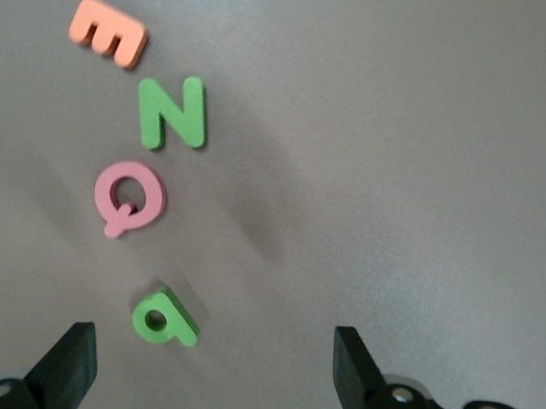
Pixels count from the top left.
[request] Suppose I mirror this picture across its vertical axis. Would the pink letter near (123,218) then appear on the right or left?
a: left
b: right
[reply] b
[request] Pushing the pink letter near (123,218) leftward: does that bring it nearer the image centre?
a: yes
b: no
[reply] b
